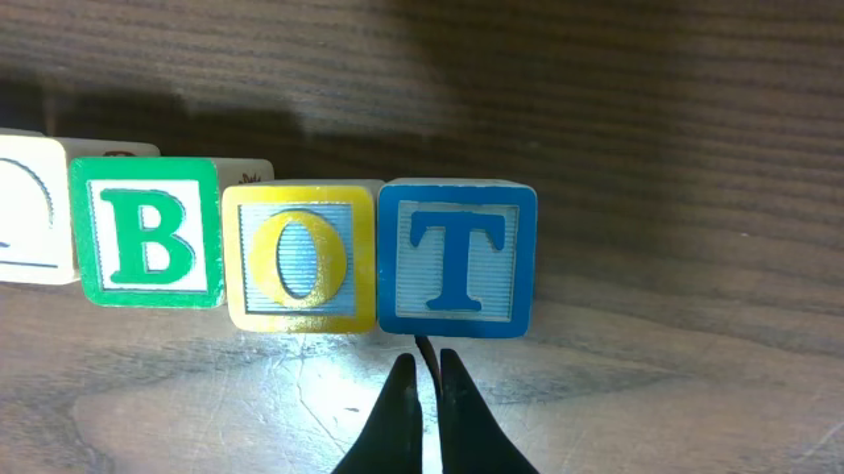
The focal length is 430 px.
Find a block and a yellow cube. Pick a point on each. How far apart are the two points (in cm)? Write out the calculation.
Block: pixel (455, 223), depth ≈ 8.1 cm
Yellow cube: pixel (297, 223), depth ≈ 8.2 cm
Difference in the image plane ≈ 3.0 cm
Depth difference = 8.2 - 8.1 = 0.1 cm
Straight-line distance = √(difference in the image plane² + depth difference²) = √(3.0² + 0.1²) = 3.0 cm
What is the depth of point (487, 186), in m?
0.080
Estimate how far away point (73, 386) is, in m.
0.124
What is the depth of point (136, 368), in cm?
12.2
